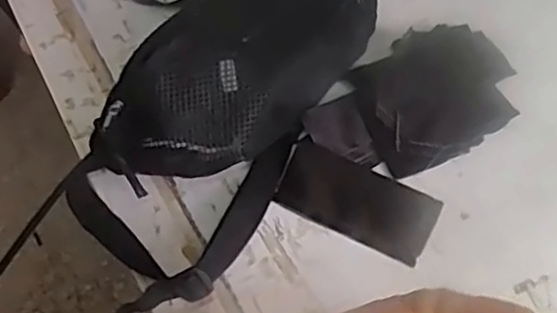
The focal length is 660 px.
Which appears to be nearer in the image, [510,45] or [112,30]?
[510,45]

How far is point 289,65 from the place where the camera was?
491 mm

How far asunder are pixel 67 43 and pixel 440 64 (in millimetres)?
332

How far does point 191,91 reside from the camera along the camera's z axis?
463 millimetres

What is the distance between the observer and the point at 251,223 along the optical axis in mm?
475

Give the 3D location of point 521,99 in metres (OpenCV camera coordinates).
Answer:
(0.194, -0.046, 0.511)

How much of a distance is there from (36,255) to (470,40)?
1.077 m

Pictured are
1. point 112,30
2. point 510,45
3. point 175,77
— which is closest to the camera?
point 175,77

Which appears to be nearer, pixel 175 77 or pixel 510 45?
pixel 175 77

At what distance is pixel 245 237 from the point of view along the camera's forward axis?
1.539 ft

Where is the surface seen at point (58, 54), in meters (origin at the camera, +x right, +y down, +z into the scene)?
(-0.196, -0.092, 0.598)

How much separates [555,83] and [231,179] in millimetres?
273

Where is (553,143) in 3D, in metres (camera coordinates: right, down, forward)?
(0.210, -0.010, 0.489)

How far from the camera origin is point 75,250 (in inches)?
53.60

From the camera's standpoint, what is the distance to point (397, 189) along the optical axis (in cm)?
48.3

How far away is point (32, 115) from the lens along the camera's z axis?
5.285ft

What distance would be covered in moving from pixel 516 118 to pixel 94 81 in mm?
355

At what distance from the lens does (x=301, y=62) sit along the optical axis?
495 millimetres

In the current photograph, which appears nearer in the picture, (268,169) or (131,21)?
(268,169)

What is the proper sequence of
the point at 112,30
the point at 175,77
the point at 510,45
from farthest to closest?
the point at 112,30 → the point at 510,45 → the point at 175,77

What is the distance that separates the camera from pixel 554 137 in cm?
49.1

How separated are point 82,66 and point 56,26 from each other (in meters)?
0.060

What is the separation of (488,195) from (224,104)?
202 mm
